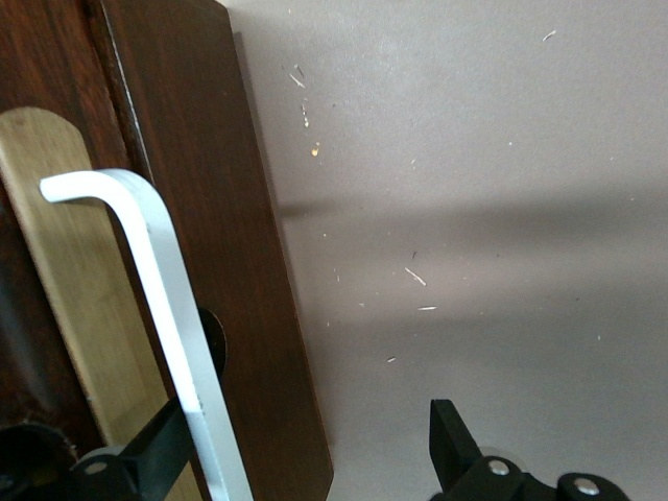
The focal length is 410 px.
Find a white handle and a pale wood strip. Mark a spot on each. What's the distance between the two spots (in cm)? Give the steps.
White handle: pixel (158, 303), depth ≈ 12.2 cm
Pale wood strip: pixel (73, 303), depth ≈ 12.5 cm
Gap in the image plane ≈ 2.8 cm
Depth gap = 12.5 - 12.2 = 0.3 cm
Straight-line distance = √(gap in the image plane² + depth gap²) = √(2.8² + 0.3²) = 2.8 cm
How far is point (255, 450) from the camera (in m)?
0.205
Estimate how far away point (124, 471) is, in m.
0.108
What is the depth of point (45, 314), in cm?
11.9
